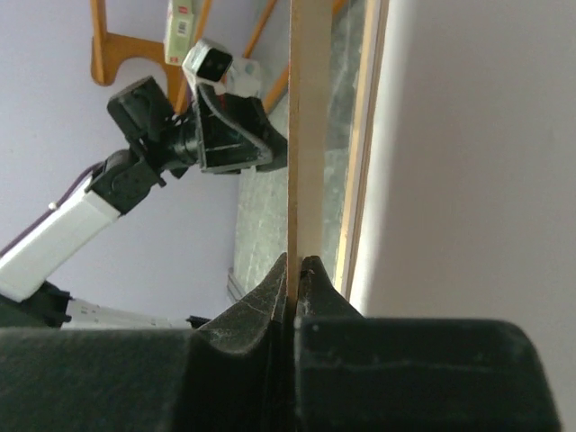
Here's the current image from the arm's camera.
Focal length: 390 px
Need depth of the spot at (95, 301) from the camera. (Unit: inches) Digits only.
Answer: 35.7
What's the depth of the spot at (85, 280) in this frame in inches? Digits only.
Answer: 35.0
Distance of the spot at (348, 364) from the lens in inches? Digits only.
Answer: 1.2
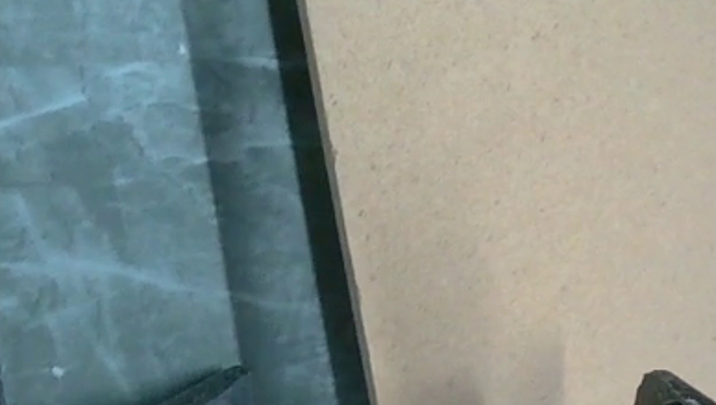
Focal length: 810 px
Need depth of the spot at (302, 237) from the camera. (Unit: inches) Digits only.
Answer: 6.2
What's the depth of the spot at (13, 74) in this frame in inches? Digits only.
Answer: 4.8
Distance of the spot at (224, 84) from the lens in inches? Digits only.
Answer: 5.6
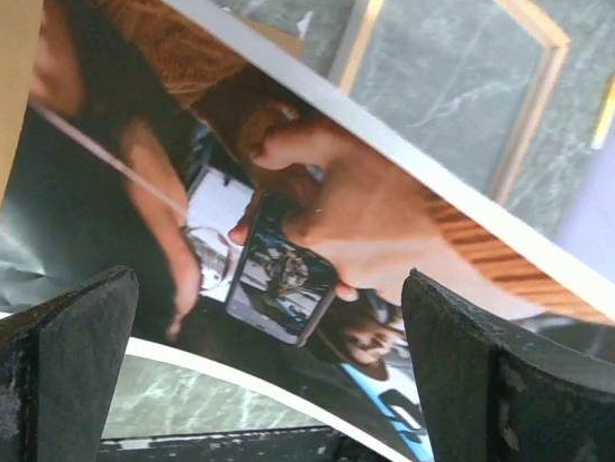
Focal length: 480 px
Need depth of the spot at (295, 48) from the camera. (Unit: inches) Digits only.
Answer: 16.6
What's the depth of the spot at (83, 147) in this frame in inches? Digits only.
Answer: 12.5
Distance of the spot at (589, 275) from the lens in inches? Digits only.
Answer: 9.0
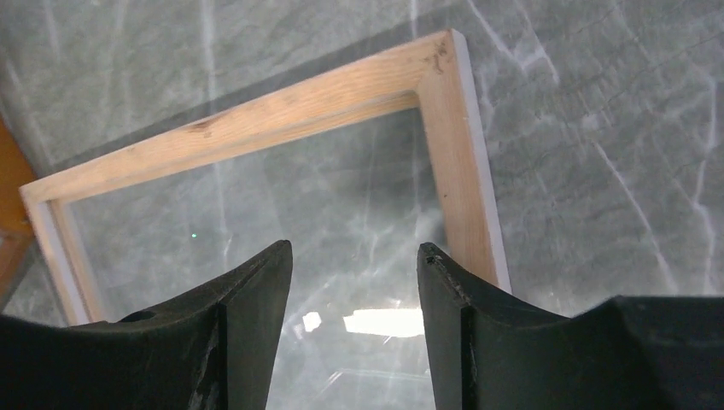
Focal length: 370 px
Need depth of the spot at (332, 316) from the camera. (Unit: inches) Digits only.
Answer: 7.7
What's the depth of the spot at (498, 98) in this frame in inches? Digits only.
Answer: 5.3
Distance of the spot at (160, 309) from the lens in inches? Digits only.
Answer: 3.2
